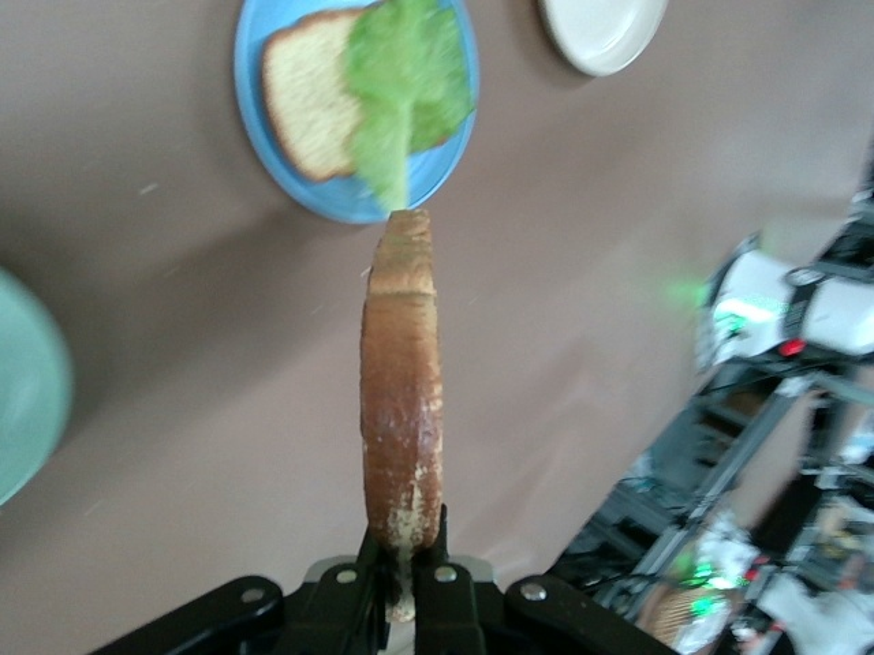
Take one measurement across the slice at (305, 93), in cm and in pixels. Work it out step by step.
Real size ≈ 6.3 cm
Endpoints: (264, 93), (353, 95)
Size in pixels = √((353 − 264)² + (95 − 93)²) = 89 px
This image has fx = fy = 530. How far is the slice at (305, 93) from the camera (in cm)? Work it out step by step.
Distance = focal length × real size / size in pixels = 530 × 6.3 / 89 = 37.5 cm
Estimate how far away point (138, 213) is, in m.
0.34
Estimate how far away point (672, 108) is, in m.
0.68
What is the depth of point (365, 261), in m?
0.46
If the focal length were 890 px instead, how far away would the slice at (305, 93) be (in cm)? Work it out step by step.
Distance = focal length × real size / size in pixels = 890 × 6.3 / 89 = 63.0 cm
